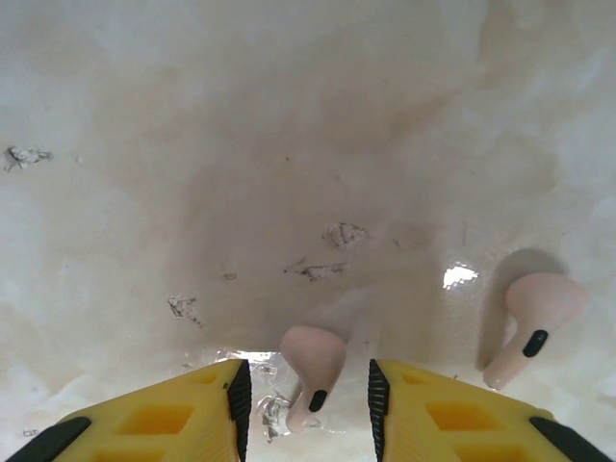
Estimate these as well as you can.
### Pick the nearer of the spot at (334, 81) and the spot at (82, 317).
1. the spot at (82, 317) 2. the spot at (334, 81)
2

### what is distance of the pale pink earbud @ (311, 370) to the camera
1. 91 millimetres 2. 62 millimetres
1

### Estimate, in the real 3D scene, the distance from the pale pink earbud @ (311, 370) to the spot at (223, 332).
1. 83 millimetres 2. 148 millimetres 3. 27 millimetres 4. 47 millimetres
3

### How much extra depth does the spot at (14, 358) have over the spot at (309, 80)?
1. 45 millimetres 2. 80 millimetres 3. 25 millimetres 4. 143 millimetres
3

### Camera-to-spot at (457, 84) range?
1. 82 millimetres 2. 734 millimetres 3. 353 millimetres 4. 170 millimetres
1

